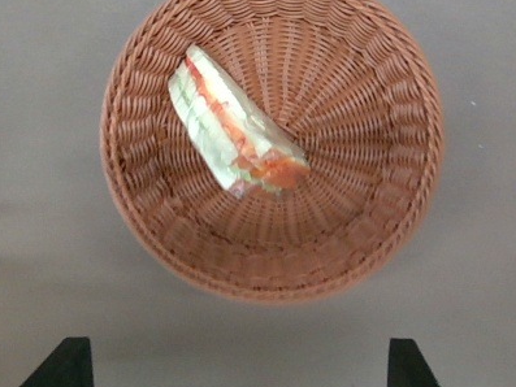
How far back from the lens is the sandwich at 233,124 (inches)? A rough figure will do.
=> 15in
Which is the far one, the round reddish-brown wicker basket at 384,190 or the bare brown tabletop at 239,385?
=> the bare brown tabletop
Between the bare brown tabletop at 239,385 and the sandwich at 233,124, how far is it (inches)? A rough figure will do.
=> 13in
